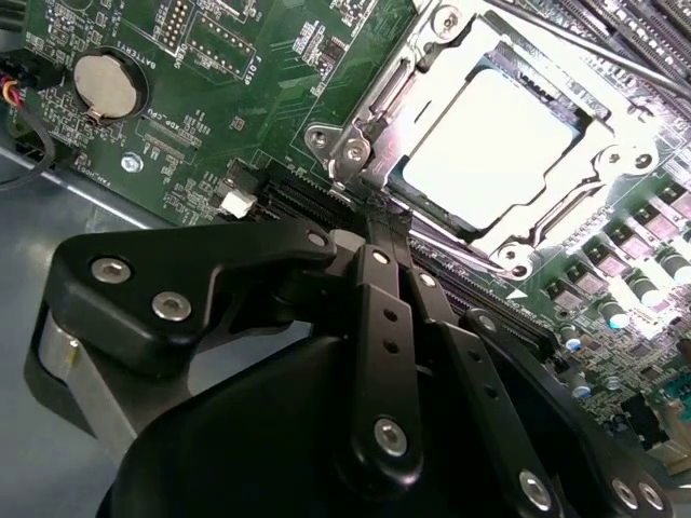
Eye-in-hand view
Need depth of the cpu cover at (561, 205) from the camera. (Unit: mm)
148 mm, roughly.
For this image, determine the depth of the green motherboard at (216, 118). (Unit: mm)
I'd estimate 145 mm.
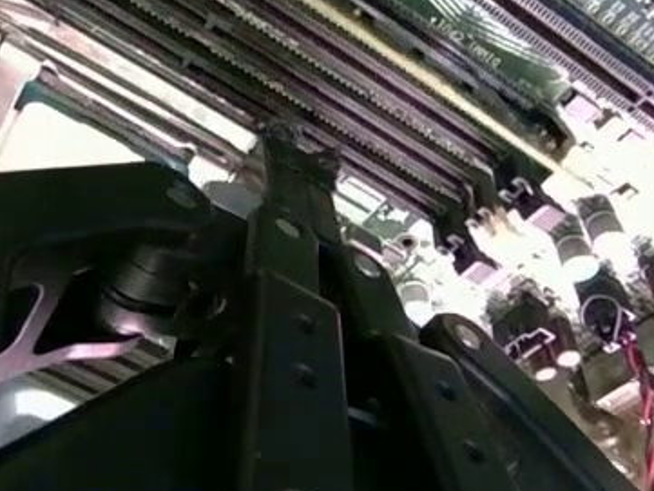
Need depth of the point at (589, 321) from the camera. (Unit: mm)
187 mm, roughly.
For this image, determine the depth of the point at (388, 182). (Unit: mm)
I'd estimate 171 mm.
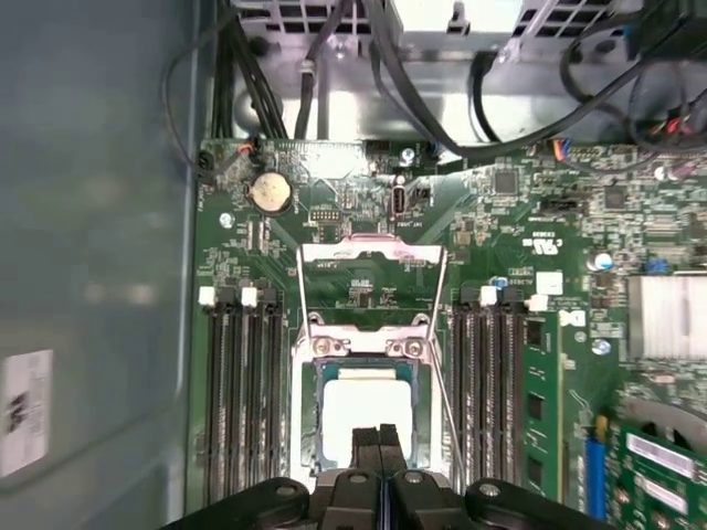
Need depth of the point at (123, 286) from the camera. (Unit: mm)
163 mm, roughly.
For this image, determine the depth of the motherboard at (519, 254). (Unit: mm)
I'd estimate 228 mm.
